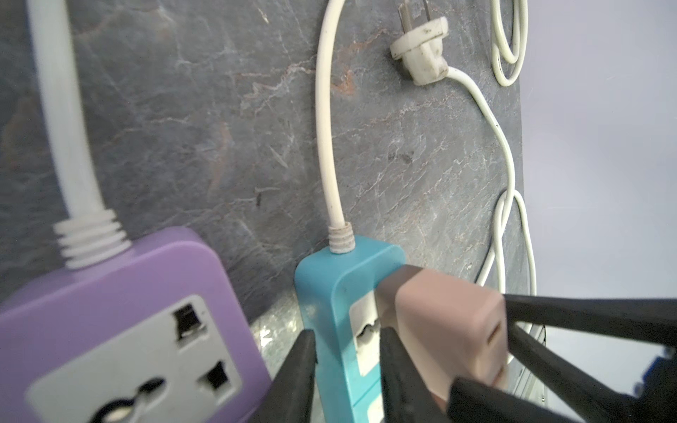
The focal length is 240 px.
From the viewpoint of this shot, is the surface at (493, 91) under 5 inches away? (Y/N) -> N
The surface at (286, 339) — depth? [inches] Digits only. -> 4.6
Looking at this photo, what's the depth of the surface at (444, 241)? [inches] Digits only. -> 8.1
